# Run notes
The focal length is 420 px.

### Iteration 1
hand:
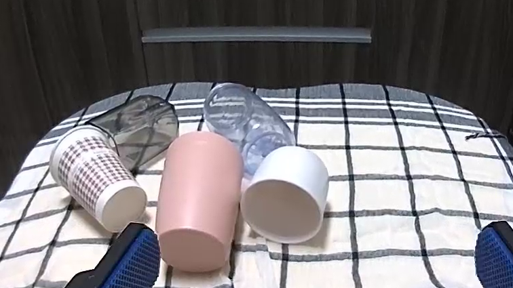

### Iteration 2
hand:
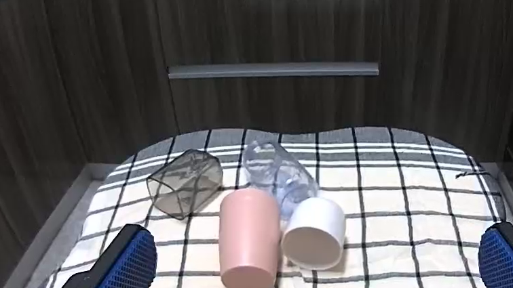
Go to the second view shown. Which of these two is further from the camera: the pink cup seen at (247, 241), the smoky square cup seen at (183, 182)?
the smoky square cup
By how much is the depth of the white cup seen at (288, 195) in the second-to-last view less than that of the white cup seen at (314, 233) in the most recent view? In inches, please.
4 in
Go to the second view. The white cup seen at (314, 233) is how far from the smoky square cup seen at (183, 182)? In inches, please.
9 in
